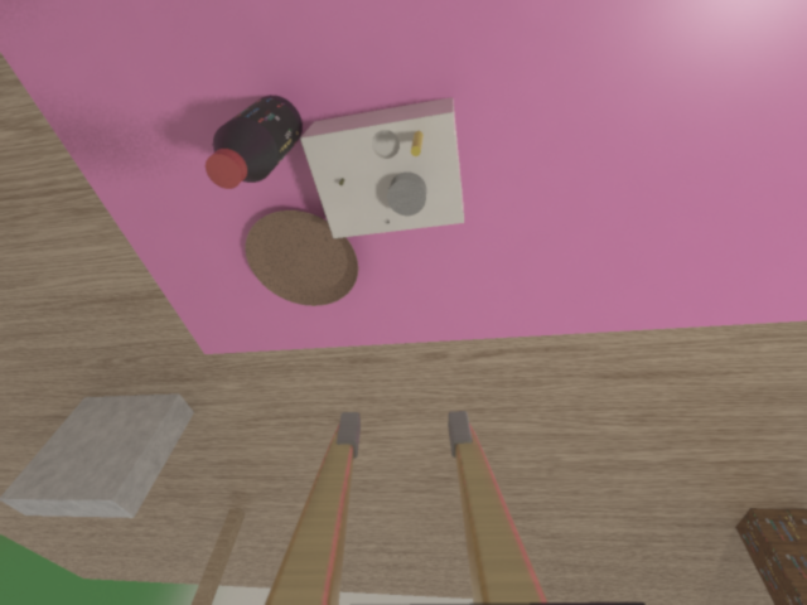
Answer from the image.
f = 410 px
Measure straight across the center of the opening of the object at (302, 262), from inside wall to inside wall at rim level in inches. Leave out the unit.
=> 6
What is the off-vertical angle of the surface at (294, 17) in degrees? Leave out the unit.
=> 90
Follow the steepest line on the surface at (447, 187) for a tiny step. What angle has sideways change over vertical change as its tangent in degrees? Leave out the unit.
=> 90
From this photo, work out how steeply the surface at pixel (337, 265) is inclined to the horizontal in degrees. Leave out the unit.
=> 0
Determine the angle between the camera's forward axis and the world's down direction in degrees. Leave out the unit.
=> 40
